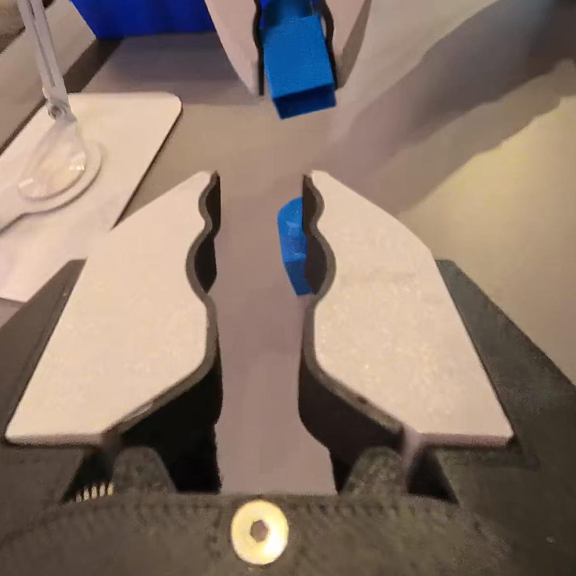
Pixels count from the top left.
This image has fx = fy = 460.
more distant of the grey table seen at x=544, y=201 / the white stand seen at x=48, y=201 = white stand
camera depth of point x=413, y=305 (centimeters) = 8.5
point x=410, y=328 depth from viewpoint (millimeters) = 81
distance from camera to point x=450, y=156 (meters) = 0.306
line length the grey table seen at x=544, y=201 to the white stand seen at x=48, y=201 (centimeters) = 35.7
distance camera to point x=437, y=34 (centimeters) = 37.6
